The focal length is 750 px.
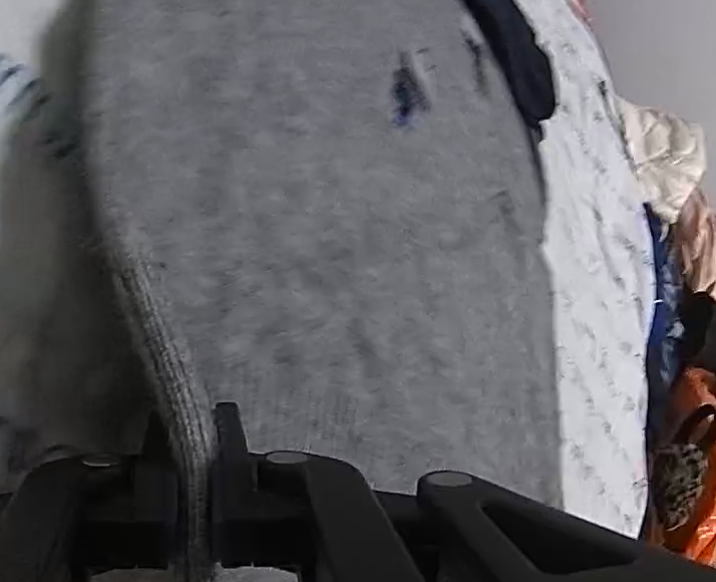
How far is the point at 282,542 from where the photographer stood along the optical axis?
0.100 metres

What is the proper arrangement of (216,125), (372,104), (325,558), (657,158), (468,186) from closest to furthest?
1. (325,558)
2. (216,125)
3. (372,104)
4. (468,186)
5. (657,158)

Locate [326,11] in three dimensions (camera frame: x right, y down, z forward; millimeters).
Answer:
(-9, -102, 262)

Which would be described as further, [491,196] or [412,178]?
[491,196]

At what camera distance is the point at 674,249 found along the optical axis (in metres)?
1.214

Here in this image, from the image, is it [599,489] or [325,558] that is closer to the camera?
[325,558]

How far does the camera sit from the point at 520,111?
1.728 feet

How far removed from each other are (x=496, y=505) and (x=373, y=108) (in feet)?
0.680

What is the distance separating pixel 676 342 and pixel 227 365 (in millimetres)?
1171

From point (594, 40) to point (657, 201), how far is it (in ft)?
0.873

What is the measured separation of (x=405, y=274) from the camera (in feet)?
0.884

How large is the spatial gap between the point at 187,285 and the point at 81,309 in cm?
2.7

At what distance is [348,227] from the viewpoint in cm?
23.6

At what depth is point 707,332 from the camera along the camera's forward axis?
1171mm

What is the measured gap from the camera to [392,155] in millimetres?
284

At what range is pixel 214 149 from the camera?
17.9 centimetres

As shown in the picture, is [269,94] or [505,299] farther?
[505,299]

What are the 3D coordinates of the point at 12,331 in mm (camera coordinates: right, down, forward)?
(-61, 8, 124)

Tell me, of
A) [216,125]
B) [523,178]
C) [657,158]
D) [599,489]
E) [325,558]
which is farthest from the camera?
[657,158]

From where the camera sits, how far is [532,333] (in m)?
0.430

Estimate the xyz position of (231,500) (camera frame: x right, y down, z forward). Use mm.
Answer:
(-17, 30, 103)

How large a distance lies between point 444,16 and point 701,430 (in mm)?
964

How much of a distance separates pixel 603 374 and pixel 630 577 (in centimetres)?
62.4
